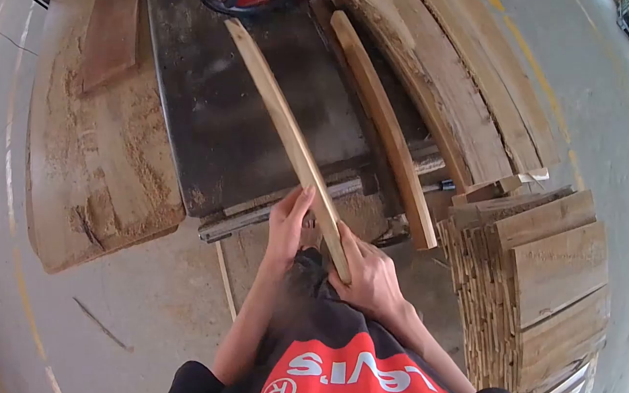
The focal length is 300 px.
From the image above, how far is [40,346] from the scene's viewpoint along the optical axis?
1.24 m

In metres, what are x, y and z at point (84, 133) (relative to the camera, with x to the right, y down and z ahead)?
(-0.620, -0.205, 0.639)

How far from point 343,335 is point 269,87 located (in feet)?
1.29

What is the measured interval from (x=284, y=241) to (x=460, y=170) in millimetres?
345

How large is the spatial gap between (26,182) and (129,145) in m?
0.50

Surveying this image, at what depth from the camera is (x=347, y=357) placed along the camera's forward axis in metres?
0.28

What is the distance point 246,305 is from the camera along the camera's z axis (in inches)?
16.49

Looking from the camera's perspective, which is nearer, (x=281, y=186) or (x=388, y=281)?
(x=388, y=281)

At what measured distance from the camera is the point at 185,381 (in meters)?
0.28

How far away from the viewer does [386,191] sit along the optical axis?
600 millimetres

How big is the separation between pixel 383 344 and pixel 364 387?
126mm

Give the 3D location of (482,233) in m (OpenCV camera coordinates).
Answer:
(0.562, 0.102, 0.883)

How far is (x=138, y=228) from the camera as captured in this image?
23.69 inches

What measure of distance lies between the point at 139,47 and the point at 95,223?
0.50 m

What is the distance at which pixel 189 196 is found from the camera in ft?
1.98

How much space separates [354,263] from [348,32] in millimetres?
462

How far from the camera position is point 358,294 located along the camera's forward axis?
1.339ft

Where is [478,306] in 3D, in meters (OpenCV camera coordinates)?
(0.632, 0.386, 0.955)

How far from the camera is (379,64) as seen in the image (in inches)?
25.78
